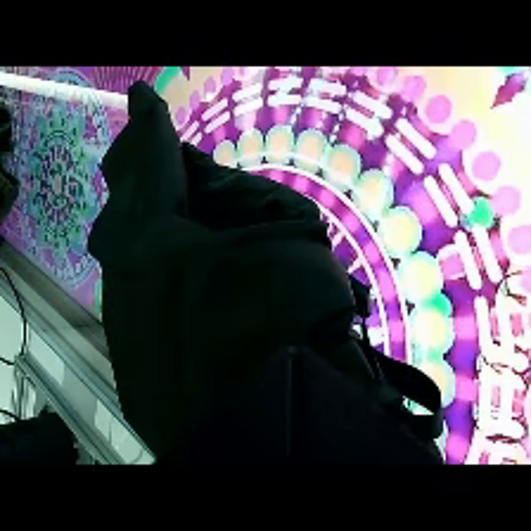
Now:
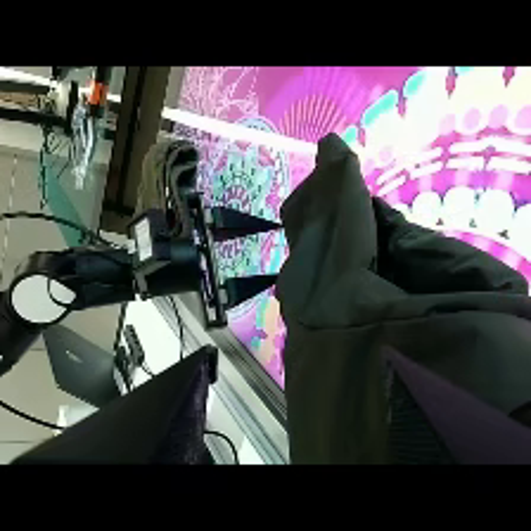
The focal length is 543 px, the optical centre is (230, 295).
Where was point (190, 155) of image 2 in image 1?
[4, 116]
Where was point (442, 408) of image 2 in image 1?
on the gripper
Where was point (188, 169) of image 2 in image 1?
[3, 131]
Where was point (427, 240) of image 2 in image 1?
[234, 179]
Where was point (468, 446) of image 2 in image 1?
on the gripper
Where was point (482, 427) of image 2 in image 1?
on the gripper
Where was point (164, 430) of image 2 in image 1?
on the gripper
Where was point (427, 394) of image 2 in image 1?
on the gripper
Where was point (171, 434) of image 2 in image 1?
on the gripper
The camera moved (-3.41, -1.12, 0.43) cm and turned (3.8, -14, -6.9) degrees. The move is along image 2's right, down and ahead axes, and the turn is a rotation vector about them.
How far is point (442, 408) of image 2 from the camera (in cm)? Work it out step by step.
Match in image 1: it moves with the camera, so can't triangulate
Estimated depth ≈ 12.0 cm
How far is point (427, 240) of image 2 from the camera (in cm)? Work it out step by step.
Match in image 1: (234, 179)
Lens distortion: small
Corrected for the turn = (234, 179) rotated by (-3.8, 14, 6.9) degrees = (381, 222)
Parallax in x = 381 - 427 = -46 px
Pixels from centre = 381 - 230 = 151 px
Depth = (focal length × move right - pixels from centre × move ahead) / parallax = (543 × (-3.41) - 151 × 0.43) / (-46) = (-1851.63 - 64.93) / (-46) = -1916.56 / (-46) = 41.7 cm
